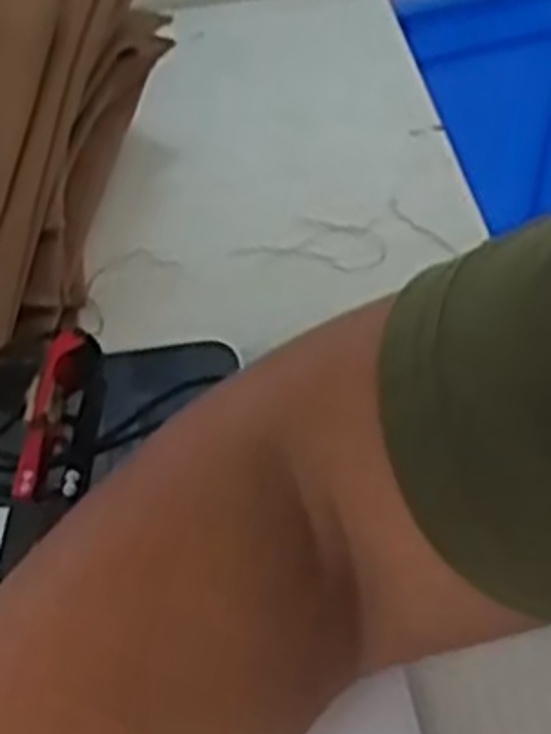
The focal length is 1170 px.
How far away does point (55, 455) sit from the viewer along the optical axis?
384mm

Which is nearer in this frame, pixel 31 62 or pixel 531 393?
pixel 531 393

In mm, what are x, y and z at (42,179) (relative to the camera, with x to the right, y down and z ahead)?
(-82, -65, 415)

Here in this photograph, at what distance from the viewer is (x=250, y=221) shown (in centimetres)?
49.8

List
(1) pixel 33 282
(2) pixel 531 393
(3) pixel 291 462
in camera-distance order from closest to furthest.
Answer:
(2) pixel 531 393 < (3) pixel 291 462 < (1) pixel 33 282

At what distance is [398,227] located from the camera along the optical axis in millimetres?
492

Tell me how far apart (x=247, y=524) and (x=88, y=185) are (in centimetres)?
26.3

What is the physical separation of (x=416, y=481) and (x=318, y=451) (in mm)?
25

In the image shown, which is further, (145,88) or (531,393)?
(145,88)

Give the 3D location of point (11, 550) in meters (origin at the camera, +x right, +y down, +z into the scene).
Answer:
(-0.084, 0.058, 0.363)

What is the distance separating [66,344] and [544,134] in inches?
18.95

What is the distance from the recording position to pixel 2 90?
42.9cm

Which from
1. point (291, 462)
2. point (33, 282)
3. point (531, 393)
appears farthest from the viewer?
point (33, 282)

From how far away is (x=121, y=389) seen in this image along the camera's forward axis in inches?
16.48

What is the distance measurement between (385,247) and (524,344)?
24.8 centimetres

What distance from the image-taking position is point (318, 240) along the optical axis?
1.596ft

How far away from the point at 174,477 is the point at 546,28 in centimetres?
51.8

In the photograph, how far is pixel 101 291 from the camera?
18.96 inches

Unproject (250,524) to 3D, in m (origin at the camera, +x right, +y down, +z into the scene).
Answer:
(-0.006, 0.036, 0.266)

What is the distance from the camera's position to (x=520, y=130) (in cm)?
78.2

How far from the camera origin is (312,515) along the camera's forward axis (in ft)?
0.890

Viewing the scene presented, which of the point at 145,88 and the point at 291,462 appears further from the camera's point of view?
the point at 145,88
